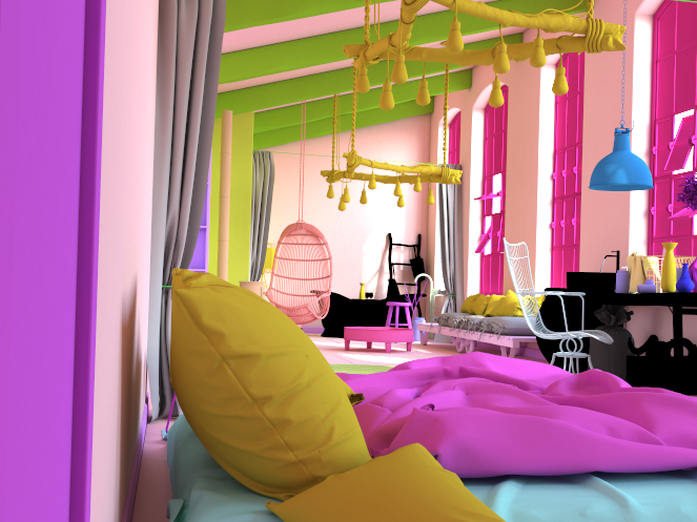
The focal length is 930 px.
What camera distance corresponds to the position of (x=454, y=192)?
1442 cm

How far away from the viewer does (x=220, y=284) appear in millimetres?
2780

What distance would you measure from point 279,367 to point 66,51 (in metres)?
1.40

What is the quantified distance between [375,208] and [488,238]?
2.90 m

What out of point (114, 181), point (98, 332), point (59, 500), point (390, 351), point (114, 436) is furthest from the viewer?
point (390, 351)

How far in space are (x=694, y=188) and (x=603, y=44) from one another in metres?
1.98

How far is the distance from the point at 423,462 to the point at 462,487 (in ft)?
0.40

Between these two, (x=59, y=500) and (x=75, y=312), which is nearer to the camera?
(x=59, y=500)

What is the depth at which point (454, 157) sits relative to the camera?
1551cm

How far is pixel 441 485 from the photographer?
7.13 ft

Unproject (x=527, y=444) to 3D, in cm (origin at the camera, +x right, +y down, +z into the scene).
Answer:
(51, 53, 267)

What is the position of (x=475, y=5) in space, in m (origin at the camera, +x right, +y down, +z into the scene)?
(0.74, -1.48, 5.47)

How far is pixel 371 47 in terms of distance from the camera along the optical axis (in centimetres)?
634

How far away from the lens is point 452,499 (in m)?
2.12

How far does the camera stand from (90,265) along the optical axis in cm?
128

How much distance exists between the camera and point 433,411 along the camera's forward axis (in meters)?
2.69

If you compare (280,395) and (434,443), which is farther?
(434,443)

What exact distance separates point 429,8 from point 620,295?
11.9ft

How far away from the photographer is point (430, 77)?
1393cm

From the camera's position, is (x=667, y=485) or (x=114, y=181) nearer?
(x=114, y=181)

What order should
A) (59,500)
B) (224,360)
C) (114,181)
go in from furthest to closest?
(224,360) → (114,181) → (59,500)

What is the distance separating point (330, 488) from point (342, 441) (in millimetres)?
219

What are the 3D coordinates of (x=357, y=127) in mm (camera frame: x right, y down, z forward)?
(157, -2250, 15778)
